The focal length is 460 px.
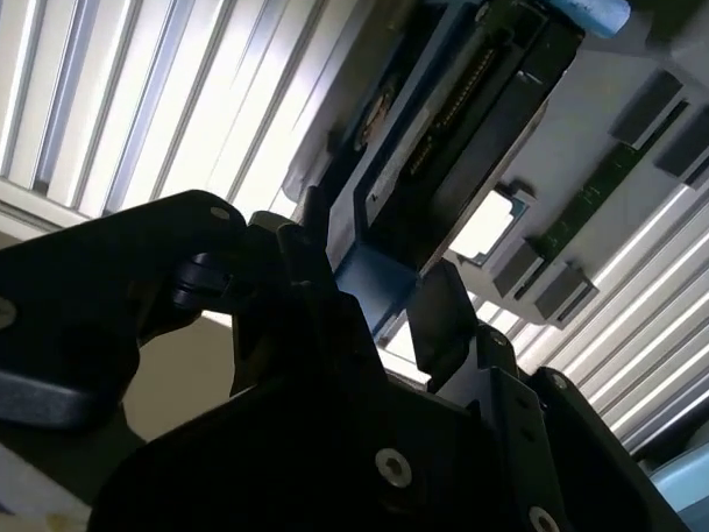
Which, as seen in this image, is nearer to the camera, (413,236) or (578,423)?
(578,423)

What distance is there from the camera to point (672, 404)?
37.5 centimetres

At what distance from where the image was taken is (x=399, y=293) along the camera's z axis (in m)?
0.13

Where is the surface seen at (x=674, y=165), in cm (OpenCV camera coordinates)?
(18.0, -5.6, 25.3)

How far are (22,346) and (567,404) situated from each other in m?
0.10

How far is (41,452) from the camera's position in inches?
2.29

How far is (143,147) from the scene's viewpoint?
0.856 ft

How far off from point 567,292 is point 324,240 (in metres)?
0.22

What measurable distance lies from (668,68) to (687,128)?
0.543 feet

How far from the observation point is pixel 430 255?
12.5 cm

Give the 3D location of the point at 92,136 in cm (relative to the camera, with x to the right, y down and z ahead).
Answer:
(-14.7, -7.3, 25.8)

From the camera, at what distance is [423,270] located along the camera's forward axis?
5.00 inches

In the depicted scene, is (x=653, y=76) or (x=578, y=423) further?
(x=653, y=76)

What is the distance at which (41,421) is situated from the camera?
6.0 centimetres

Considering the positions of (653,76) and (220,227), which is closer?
(220,227)

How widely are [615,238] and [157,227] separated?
11.19 inches

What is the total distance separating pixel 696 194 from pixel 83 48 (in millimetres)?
364

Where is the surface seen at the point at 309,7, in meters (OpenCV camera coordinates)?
(-0.023, -0.129, 0.227)

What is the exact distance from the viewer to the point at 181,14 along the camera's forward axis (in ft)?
0.75

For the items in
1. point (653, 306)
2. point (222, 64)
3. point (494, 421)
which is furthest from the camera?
point (653, 306)

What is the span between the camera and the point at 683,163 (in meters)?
0.25

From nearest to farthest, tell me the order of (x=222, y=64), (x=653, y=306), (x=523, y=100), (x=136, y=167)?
1. (x=523, y=100)
2. (x=222, y=64)
3. (x=136, y=167)
4. (x=653, y=306)

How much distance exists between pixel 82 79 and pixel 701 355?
458mm
